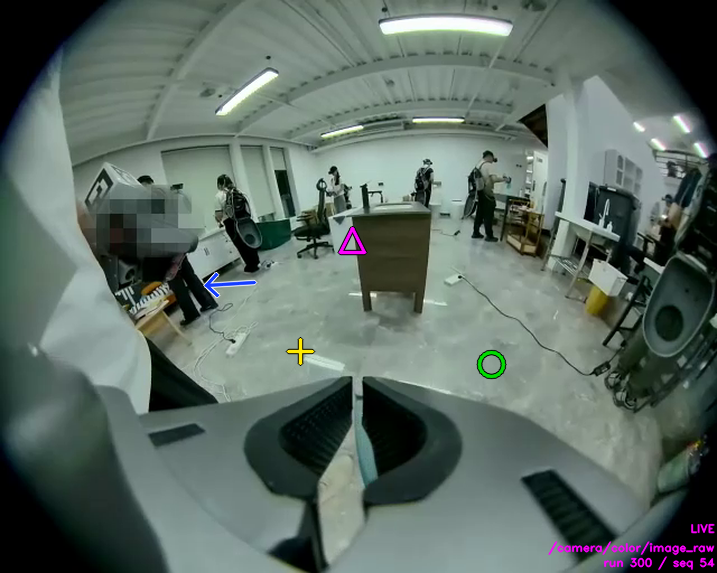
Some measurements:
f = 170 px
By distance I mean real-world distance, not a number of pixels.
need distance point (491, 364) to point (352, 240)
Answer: 82.1 in.
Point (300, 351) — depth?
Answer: 42.3 in.
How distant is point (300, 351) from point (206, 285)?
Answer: 97.6 in.
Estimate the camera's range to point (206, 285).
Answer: 88.2 in.
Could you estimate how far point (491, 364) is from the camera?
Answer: 31.7 in.
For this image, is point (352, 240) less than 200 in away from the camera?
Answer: Yes.
